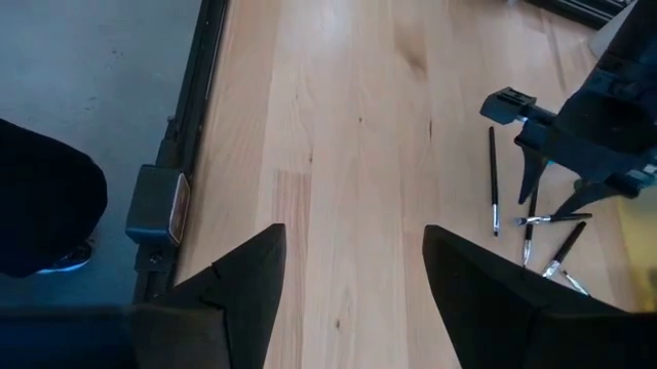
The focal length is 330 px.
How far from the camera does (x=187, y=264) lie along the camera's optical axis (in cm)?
25.2

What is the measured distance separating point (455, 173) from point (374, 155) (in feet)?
0.328

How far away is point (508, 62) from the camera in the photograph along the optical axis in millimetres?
472

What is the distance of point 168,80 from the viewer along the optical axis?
1190 millimetres

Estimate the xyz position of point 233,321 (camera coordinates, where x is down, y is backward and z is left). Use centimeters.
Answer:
(2.7, -6.4, 1.8)

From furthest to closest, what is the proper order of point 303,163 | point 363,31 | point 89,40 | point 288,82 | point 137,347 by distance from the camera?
point 89,40, point 363,31, point 288,82, point 303,163, point 137,347

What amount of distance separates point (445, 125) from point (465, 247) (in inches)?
12.98

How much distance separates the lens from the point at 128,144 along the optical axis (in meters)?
1.072

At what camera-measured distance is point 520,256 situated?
0.361 meters

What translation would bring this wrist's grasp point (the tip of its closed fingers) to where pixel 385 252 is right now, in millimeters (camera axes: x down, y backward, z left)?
(47, -199, -43)

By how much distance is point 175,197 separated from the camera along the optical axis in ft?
0.691

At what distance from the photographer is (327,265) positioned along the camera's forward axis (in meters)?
0.286

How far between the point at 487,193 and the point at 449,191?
5.3 centimetres

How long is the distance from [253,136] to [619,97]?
0.297 meters

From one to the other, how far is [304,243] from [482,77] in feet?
1.100

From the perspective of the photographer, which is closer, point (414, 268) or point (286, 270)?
point (286, 270)

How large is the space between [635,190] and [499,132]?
166 mm

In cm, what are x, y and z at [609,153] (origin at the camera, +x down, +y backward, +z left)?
(-2.0, -23.0, -19.6)

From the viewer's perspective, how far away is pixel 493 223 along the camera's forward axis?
14.29 inches

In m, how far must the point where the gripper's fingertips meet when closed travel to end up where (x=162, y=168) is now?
0.159

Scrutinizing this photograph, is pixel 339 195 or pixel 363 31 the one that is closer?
pixel 339 195

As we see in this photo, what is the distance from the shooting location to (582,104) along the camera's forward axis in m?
0.260

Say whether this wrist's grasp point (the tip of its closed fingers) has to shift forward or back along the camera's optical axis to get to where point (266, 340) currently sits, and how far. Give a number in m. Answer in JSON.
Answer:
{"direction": "back", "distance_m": 0.023}

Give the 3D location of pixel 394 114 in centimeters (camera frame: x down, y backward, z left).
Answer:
(-7.5, -36.8, -7.5)

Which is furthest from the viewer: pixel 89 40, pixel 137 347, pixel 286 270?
pixel 89 40

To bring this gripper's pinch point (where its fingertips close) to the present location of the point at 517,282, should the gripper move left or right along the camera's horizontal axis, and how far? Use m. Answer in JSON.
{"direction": "right", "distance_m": 0.028}

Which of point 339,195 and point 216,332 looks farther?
point 339,195
